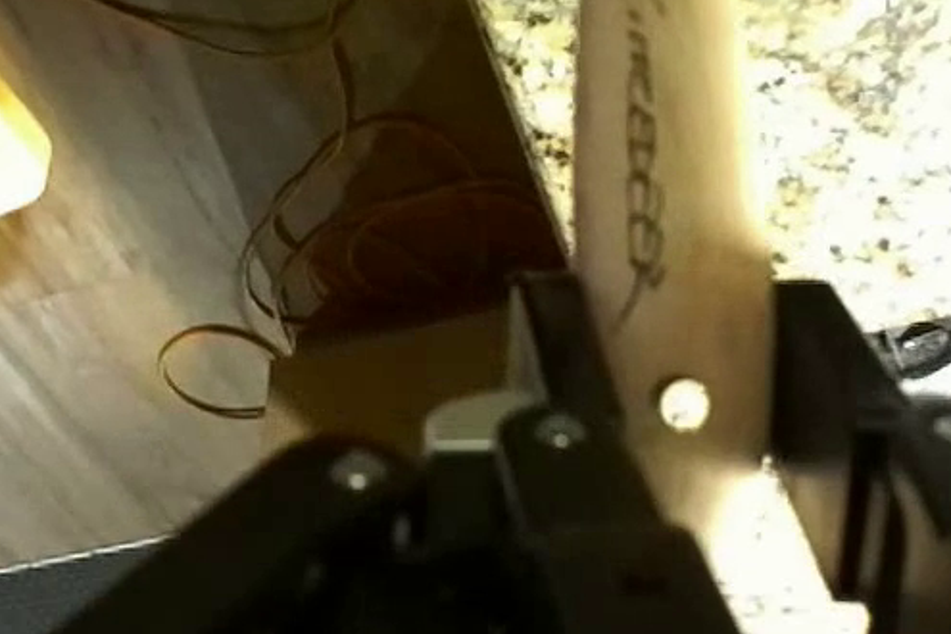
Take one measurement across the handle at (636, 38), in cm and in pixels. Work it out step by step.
Real size ≈ 1.8 cm
Endpoints: (578, 44), (734, 29)
Size in the image = sqrt((734 - 578)^2 + (44 - 29)^2) = 157 px
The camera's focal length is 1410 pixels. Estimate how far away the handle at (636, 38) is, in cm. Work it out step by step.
Distance from the camera = focal length * real size / size in the image = 1410 * 1.8 / 157 = 16.2 cm
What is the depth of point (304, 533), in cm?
11.1
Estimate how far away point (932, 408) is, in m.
0.133
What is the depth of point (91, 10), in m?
1.553
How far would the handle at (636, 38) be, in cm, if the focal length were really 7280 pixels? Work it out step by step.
Distance from the camera = focal length * real size / size in the image = 7280 * 1.8 / 157 = 83.5 cm
